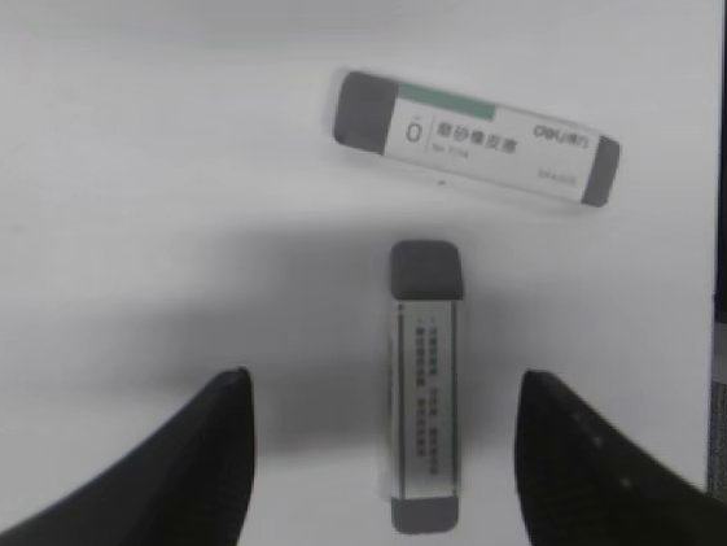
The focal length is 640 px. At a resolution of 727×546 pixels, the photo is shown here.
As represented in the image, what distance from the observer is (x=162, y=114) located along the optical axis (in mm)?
134

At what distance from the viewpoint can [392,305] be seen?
0.471 feet

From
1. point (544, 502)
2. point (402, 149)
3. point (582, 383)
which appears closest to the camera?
point (544, 502)

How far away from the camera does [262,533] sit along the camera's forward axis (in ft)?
0.51

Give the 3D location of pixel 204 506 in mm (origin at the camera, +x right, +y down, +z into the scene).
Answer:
(-23, 33, 93)

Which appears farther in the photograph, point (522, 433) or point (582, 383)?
point (582, 383)

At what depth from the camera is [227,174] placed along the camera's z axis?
5.42 inches

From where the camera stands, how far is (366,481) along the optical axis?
0.506ft

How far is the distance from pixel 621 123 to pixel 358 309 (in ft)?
0.24

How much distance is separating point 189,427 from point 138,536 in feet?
0.09

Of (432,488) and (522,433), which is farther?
(432,488)

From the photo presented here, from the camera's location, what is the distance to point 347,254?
144 millimetres

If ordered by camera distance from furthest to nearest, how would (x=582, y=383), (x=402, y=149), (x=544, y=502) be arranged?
1. (x=582, y=383)
2. (x=402, y=149)
3. (x=544, y=502)

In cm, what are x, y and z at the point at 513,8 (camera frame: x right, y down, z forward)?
(3.3, -5.7, 13.7)

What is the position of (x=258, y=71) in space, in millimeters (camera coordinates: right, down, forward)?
(-22, -43, 134)

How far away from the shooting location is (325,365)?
0.15 m

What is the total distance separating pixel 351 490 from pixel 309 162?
0.08 m

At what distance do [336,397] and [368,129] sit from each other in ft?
0.20

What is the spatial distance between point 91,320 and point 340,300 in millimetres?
54

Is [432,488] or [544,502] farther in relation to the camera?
[432,488]

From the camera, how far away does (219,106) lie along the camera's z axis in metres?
0.14

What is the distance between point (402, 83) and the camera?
13.0 centimetres

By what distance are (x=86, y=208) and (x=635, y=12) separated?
12.7 cm
